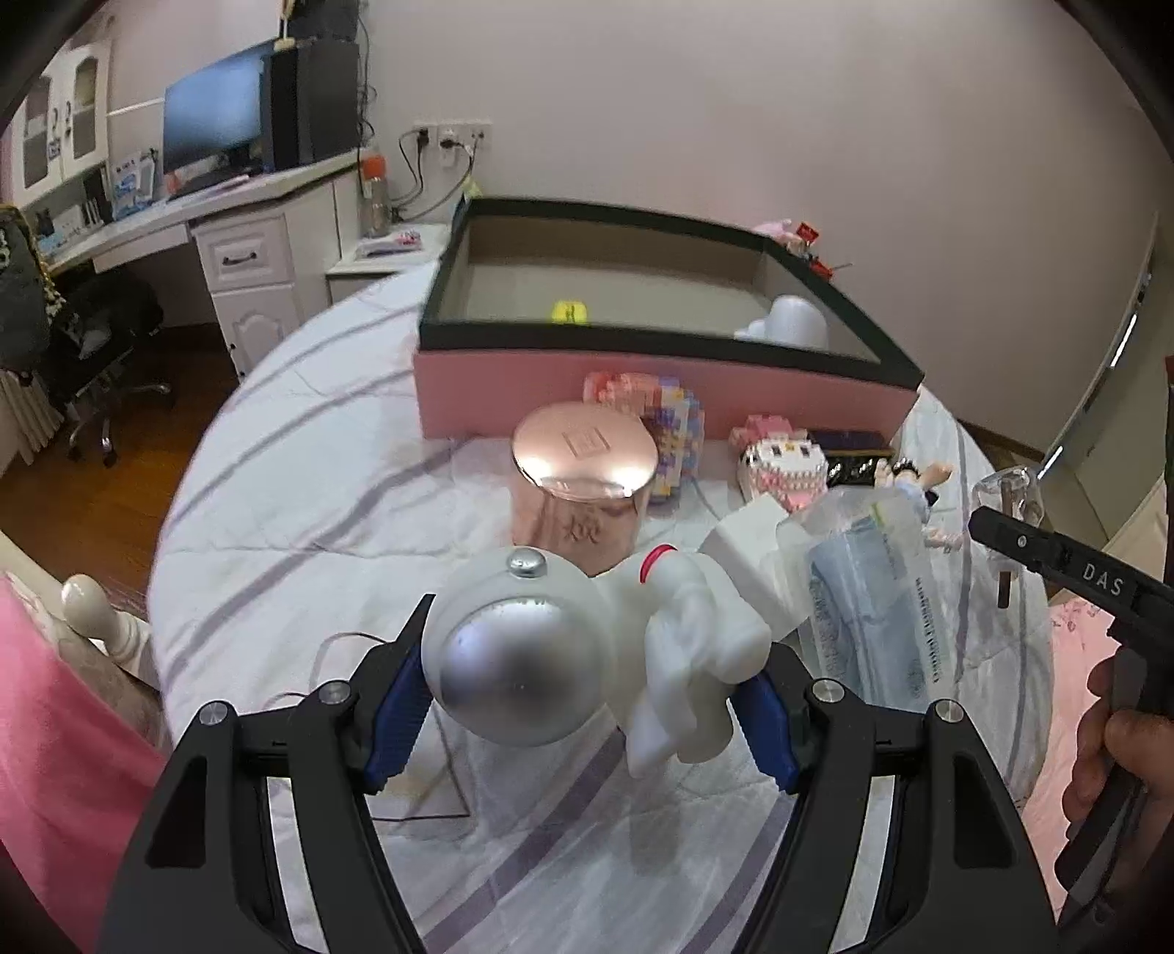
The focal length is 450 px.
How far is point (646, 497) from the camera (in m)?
0.136
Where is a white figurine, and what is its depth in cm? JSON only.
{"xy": [532, 643], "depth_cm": 8.1}
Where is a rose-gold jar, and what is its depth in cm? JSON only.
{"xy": [585, 461], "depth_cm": 13.1}
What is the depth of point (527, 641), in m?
0.081
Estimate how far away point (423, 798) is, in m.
0.098
